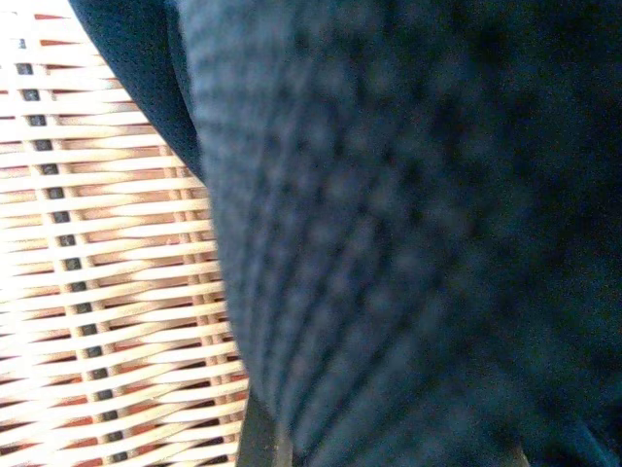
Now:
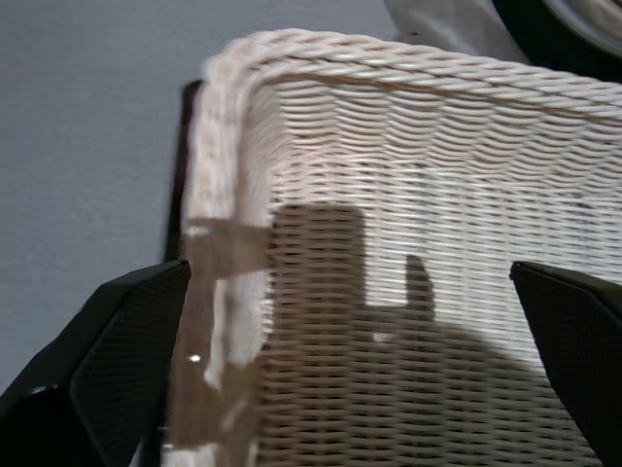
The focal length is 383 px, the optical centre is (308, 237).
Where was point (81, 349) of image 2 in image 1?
on the gripper
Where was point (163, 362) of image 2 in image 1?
on the gripper
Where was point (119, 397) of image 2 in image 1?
on the gripper
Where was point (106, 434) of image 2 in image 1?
on the gripper
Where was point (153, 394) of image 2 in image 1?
on the gripper
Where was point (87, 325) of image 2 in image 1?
on the gripper
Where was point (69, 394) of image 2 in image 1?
on the gripper
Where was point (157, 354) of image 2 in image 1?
on the gripper
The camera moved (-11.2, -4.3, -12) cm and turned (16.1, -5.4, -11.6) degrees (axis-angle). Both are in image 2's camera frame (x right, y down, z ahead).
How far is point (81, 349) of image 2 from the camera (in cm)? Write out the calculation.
Match in image 1: it moves with the camera, so can't triangulate
Estimated depth ~ 6.6 cm
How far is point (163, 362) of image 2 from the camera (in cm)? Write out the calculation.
Match in image 1: it moves with the camera, so can't triangulate
Estimated depth ~ 9.4 cm
